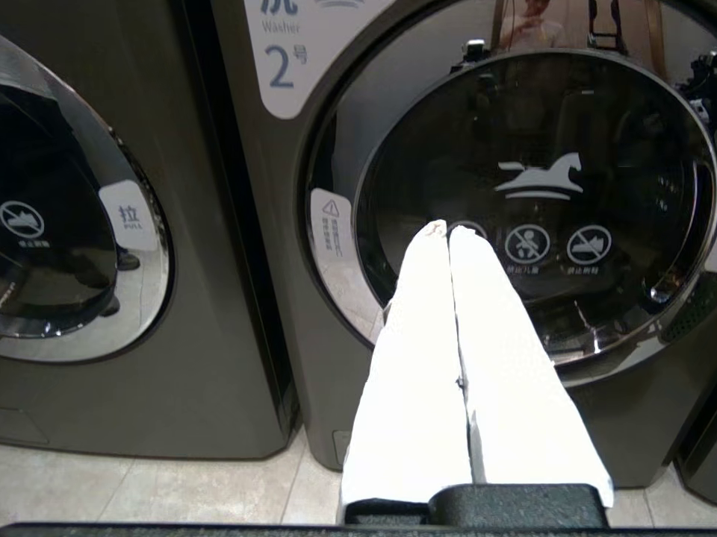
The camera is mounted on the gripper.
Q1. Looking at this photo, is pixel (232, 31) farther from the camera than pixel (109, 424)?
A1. No.

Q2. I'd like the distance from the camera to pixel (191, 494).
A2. Depth: 96.2 cm.

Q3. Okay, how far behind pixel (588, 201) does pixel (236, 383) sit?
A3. The gap is 31.3 cm.

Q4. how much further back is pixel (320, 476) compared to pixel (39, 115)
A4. About 38.3 cm further away.

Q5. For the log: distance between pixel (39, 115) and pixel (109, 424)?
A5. Close to 60.4 cm.

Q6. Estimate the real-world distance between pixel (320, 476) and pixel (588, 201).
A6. Best guess: 73.0 cm.

